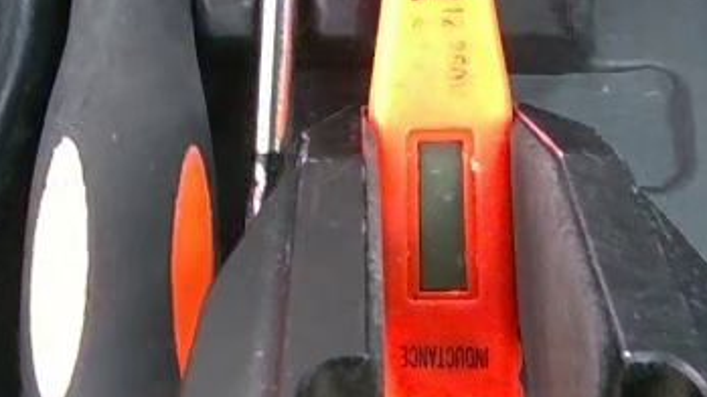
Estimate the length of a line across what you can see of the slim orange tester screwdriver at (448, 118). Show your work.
True size ≈ 1.6 cm
Opposite edges: (369, 120), (511, 117)
Size in the image = √((511 − 369)² + (120 − 117)²) = 142 px
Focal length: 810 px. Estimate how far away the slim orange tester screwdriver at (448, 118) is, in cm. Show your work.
Distance = focal length × true size ÷ size in the image = 810 × 1.6 ÷ 142 = 9.1 cm
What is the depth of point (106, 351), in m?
0.093
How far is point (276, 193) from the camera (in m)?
0.080
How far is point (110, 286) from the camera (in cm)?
9.4
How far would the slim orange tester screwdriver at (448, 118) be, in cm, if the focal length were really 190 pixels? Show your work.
Distance = focal length × true size ÷ size in the image = 190 × 1.6 ÷ 142 = 2.1 cm
